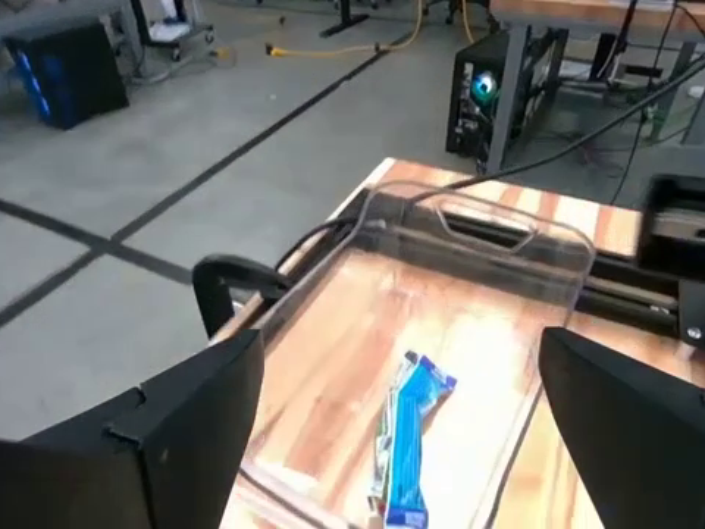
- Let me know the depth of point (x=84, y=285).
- 1763 millimeters
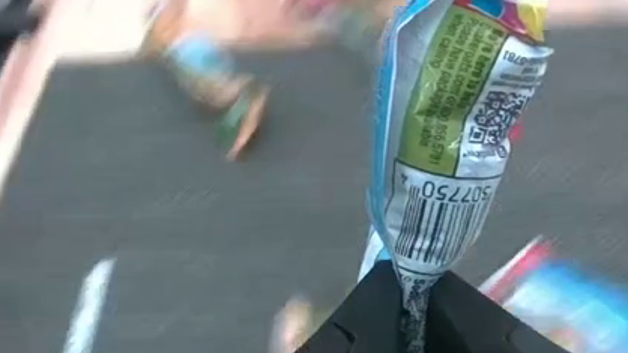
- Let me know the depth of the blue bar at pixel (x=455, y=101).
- 82 millimeters
